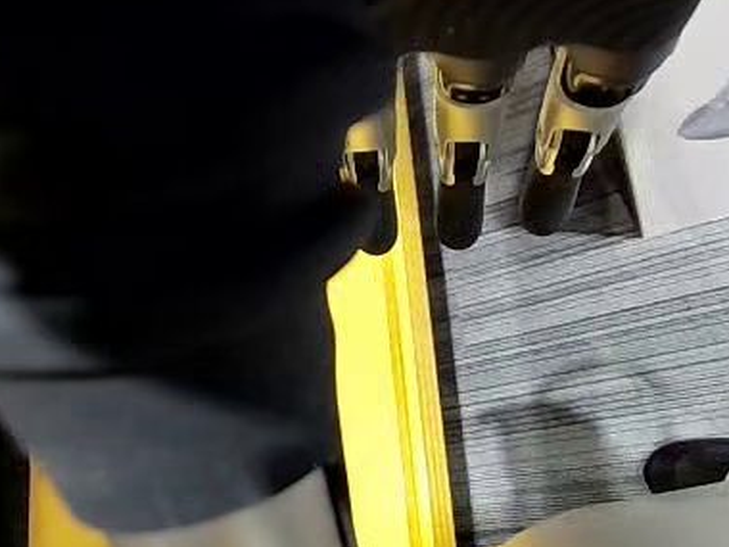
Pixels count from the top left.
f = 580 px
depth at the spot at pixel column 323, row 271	6.4 cm
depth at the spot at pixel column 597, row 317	53.6 cm
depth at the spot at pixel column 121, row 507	6.3 cm
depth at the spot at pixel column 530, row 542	11.5 cm
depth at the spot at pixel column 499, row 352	58.1 cm
